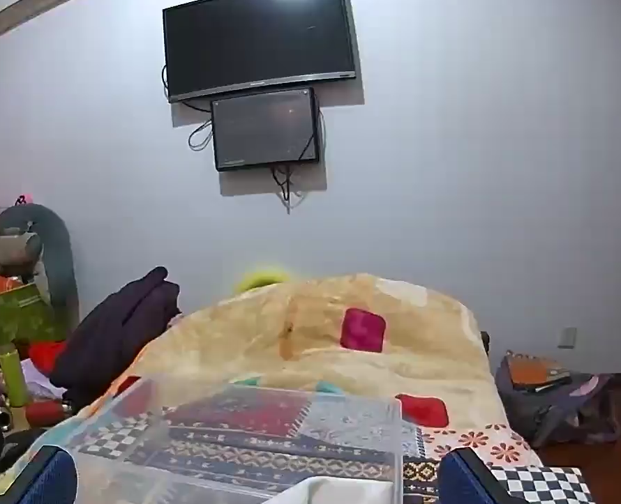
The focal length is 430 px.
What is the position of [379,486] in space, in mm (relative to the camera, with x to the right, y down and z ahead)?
(46, 139, 231)

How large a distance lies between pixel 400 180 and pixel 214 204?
0.737 meters

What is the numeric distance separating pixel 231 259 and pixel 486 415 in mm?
1302

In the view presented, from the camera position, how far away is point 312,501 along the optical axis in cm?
21.8

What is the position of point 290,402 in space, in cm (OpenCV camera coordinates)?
(-2.4, 19.3, 53.2)

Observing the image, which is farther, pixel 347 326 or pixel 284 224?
pixel 284 224

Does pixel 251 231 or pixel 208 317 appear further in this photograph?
pixel 251 231

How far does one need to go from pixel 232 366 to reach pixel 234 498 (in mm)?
563

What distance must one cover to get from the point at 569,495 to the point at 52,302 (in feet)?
6.364

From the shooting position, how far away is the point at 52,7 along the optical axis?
1677mm

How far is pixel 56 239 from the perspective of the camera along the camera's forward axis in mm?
1702

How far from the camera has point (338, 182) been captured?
65.11 inches

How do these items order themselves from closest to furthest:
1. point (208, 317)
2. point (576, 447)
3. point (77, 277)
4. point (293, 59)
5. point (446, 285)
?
point (208, 317)
point (576, 447)
point (293, 59)
point (446, 285)
point (77, 277)

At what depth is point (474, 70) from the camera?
152.5 centimetres

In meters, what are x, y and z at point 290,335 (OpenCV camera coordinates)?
(-0.039, 0.164, 0.836)

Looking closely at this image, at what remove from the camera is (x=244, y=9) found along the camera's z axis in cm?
151.4

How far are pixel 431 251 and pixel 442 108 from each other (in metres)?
0.563

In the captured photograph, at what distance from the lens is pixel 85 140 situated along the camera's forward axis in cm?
173.2

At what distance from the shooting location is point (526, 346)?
165.4cm

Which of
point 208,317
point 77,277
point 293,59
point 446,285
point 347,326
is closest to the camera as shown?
point 347,326

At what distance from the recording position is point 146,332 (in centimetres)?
95.2

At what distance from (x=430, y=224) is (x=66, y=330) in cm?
166.5

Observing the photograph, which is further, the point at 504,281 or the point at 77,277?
the point at 77,277
